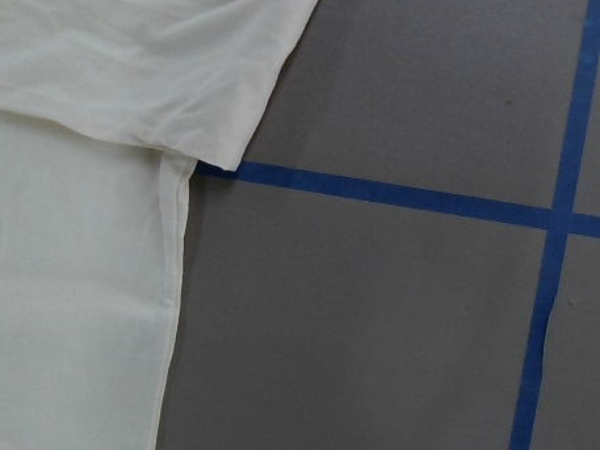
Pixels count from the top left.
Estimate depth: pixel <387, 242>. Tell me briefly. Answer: Around 28.9 centimetres.
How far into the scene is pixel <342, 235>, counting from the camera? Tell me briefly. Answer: About 29.1 centimetres from the camera.
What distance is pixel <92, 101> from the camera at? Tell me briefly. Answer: Estimated at 29.8 centimetres.
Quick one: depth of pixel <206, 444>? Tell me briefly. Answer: About 29.5 centimetres from the camera.
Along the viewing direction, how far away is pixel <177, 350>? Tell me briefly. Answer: It's about 29.9 centimetres away.
